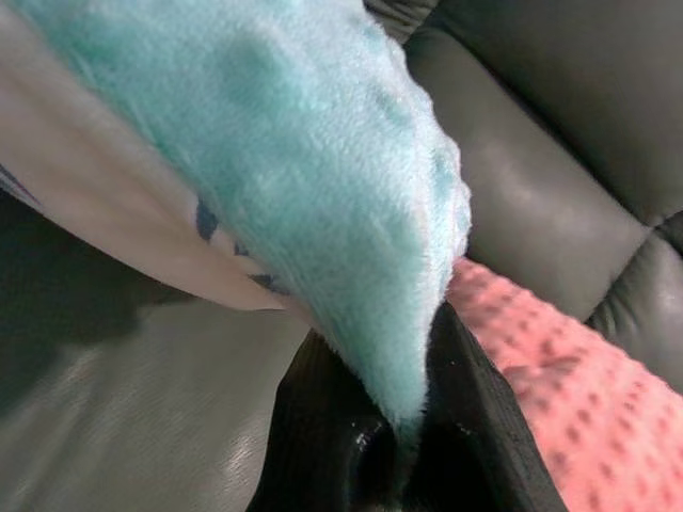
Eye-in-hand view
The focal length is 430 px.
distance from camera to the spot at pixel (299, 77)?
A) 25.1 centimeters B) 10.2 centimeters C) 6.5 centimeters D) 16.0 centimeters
C
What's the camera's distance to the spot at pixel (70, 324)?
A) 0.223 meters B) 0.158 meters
B
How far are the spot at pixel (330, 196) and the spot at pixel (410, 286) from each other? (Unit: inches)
0.7 inches.
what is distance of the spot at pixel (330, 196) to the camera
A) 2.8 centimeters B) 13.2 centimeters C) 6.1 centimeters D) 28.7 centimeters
C
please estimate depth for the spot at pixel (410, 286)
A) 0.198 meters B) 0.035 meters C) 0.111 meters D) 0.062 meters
D
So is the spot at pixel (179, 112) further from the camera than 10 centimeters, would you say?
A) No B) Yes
A
